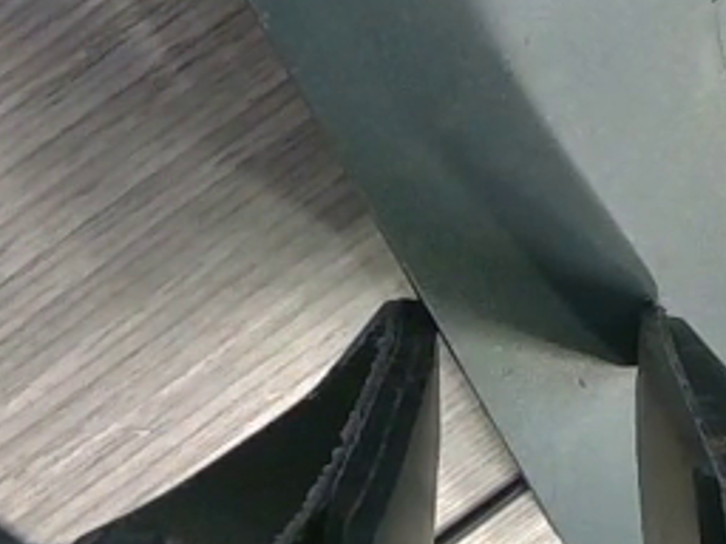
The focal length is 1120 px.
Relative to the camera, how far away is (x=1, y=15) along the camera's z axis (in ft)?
0.40

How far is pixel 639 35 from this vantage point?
4.53 inches

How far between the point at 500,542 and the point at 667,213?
100 millimetres

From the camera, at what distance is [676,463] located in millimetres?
89

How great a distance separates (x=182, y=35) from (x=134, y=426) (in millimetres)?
61

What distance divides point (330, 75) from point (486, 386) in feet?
0.17

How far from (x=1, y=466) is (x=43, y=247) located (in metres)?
0.04

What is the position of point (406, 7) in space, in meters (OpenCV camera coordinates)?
(0.004, -0.026, 0.107)

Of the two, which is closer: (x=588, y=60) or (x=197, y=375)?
(x=588, y=60)

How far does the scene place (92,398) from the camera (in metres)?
0.16

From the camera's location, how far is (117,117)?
132 millimetres

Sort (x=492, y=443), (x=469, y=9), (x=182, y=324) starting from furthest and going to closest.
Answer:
(x=492, y=443)
(x=182, y=324)
(x=469, y=9)

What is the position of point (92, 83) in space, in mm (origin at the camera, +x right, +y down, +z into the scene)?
(-29, -21, 129)

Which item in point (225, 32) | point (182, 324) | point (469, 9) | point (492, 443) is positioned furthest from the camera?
point (492, 443)

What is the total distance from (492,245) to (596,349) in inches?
1.04

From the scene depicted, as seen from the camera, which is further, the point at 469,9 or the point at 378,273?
the point at 378,273

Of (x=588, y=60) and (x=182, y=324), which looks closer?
(x=588, y=60)

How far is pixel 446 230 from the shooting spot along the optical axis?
0.413ft

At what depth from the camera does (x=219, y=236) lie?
0.15m

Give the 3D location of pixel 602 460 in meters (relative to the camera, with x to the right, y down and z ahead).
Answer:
(0.035, 0.027, 0.160)

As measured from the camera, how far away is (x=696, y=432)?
3.76 inches

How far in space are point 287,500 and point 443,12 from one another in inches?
1.93

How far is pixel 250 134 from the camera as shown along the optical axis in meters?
0.14
